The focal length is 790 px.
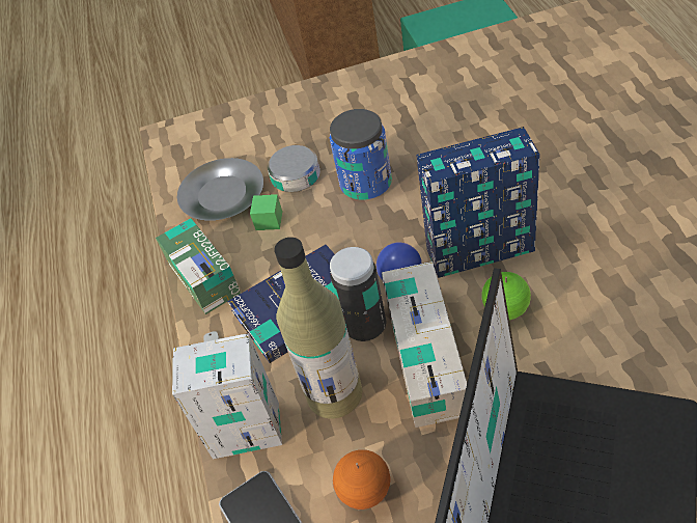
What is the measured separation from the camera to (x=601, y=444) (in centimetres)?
94.3

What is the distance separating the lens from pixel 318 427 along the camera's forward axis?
40.68 inches

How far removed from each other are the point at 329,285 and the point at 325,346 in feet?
0.805

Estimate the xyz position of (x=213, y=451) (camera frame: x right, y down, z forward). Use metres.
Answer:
(-0.171, 0.242, 1.013)

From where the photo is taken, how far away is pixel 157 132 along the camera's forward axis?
1.477 metres

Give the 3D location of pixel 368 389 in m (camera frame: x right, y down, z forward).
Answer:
(0.027, 0.172, 1.058)

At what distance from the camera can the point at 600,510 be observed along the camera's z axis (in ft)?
2.930

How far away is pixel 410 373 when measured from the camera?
3.226 feet

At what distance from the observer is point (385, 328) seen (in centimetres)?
111.8

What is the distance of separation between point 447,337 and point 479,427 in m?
0.202

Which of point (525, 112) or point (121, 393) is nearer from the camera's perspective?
point (525, 112)

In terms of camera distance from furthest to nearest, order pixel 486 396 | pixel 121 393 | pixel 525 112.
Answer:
pixel 121 393 → pixel 525 112 → pixel 486 396

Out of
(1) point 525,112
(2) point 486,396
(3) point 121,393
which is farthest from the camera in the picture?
(3) point 121,393

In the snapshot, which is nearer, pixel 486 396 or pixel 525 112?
pixel 486 396

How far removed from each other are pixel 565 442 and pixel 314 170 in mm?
609

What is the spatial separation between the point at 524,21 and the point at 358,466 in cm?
100.4

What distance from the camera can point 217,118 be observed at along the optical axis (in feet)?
4.846

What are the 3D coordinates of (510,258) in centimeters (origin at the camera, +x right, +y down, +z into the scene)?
(24.2, -0.4, 116.4)

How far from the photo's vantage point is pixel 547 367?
1037 mm

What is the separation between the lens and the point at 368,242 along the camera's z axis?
1.227m

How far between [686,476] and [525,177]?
0.421m

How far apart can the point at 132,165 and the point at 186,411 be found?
1.769 meters
